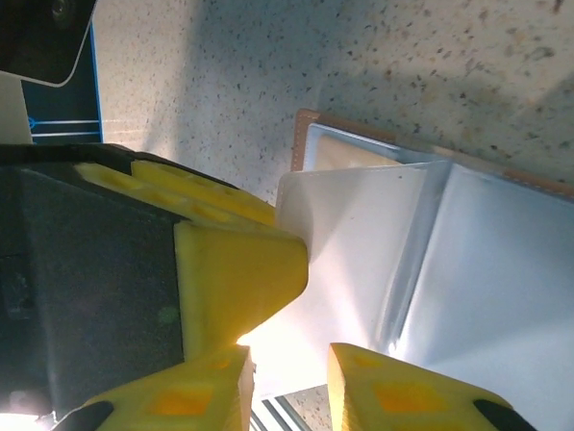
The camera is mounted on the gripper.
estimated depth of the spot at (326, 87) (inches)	6.9
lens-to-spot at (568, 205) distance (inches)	4.0
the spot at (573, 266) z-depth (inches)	4.0
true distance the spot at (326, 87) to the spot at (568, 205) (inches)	4.4
